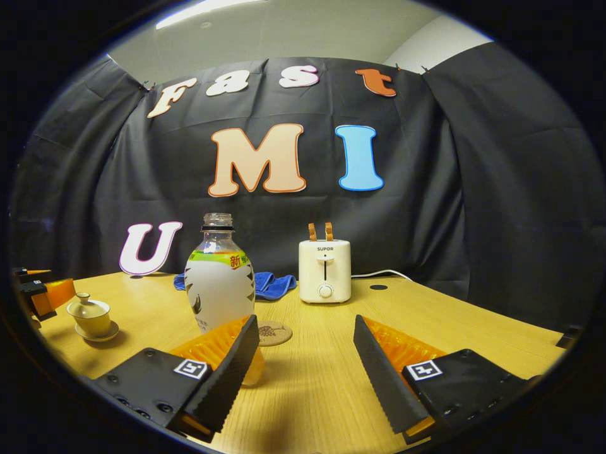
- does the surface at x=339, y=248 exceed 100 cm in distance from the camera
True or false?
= false
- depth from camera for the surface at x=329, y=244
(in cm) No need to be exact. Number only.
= 47
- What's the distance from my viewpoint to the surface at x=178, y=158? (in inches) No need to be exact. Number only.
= 30
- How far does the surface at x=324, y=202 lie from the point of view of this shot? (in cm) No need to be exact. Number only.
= 73
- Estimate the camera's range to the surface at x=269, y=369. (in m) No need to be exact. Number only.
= 0.19
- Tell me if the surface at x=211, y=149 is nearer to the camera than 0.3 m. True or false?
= false
